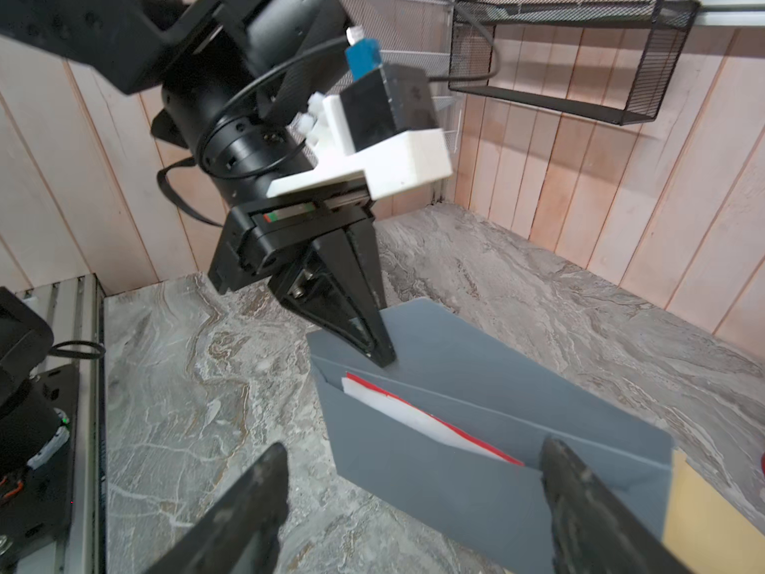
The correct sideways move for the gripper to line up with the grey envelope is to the right.
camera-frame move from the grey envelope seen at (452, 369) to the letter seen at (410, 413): 2.3cm to the left, 2.7cm down and 1.4cm forward
